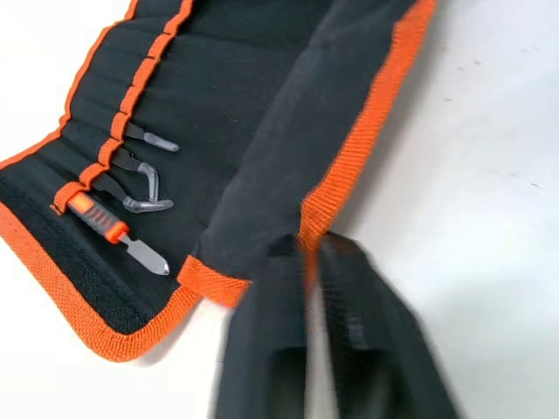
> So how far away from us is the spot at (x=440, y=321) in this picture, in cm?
8.6 cm
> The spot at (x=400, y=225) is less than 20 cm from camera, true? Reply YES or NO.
YES
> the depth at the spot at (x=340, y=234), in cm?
10.2 cm
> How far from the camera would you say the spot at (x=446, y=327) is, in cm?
8.5 cm
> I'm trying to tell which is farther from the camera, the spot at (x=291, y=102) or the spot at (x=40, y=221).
the spot at (x=40, y=221)
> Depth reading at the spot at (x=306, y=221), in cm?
10.1 cm
